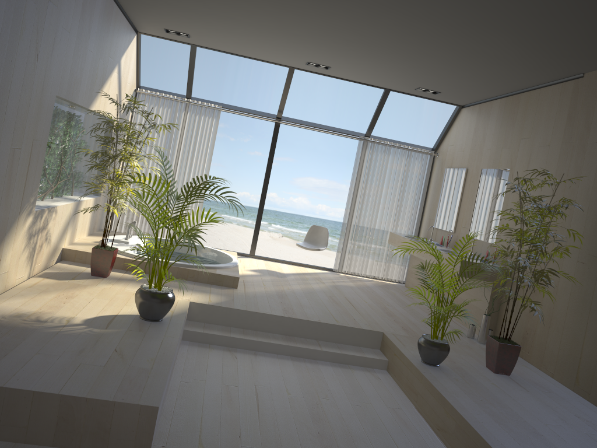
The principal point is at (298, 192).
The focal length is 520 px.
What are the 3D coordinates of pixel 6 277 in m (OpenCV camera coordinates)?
(-2.22, 0.65, 3.93)

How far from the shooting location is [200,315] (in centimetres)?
465

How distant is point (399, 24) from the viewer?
177 inches

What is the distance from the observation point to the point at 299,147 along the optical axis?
18.0m

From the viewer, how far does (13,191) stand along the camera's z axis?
375 centimetres

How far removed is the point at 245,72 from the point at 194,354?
48.0ft

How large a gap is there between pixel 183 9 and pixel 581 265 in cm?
447

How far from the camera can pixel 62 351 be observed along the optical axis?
303cm

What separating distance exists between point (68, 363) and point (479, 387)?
2847 mm

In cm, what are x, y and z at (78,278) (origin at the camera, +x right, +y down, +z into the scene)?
(-199, 78, 468)

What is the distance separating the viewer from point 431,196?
785cm

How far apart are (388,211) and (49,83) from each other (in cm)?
521

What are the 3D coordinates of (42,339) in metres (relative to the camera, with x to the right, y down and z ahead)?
(-1.56, 0.89, 3.15)

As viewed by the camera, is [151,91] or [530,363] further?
[151,91]

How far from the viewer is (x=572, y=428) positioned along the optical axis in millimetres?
3395

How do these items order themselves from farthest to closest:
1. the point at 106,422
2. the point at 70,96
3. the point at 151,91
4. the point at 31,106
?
1. the point at 151,91
2. the point at 70,96
3. the point at 31,106
4. the point at 106,422

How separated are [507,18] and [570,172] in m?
1.70

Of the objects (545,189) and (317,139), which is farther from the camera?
(317,139)

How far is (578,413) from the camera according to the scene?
3.71m

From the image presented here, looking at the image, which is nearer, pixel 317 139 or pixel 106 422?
pixel 106 422

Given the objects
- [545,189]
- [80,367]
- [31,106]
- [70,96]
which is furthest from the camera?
[545,189]

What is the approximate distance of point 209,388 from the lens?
3544mm

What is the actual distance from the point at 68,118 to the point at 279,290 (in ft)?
9.25
